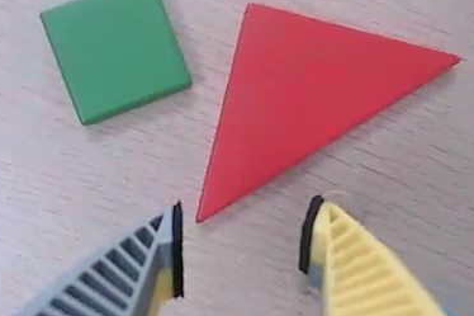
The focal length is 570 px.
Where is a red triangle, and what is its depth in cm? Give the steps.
Position in the image: (307, 100)
Edges: (246, 8), (329, 141)
Apparent span = sqrt((329 - 246)^2 + (141 - 8)^2) = 157 px
True span ≈ 4.9 cm
Distance from the camera = focal length * true span / apparent span = 570 * 4.9 / 157 = 17.8 cm
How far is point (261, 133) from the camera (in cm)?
18.0
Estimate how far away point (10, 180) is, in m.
0.178
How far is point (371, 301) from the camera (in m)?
0.101
